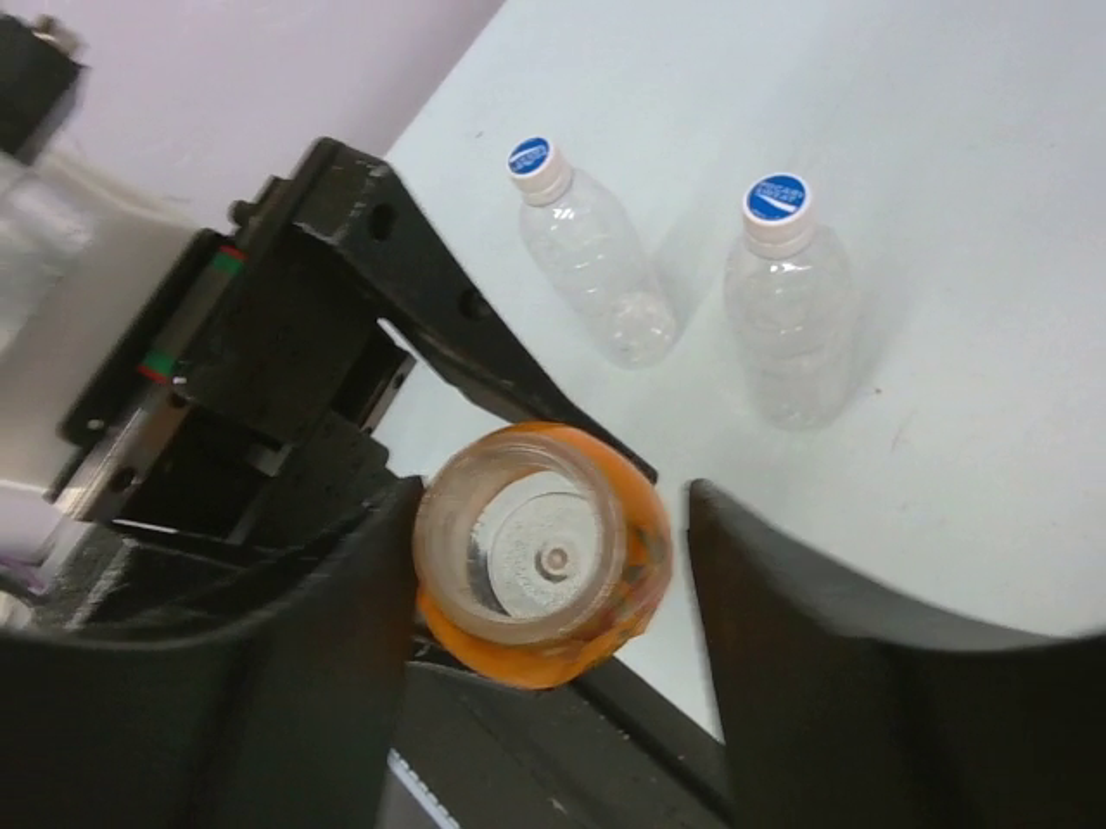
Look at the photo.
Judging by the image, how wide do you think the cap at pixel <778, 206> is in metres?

0.029 metres

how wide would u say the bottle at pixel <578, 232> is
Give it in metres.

0.061 metres

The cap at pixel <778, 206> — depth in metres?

0.289 metres

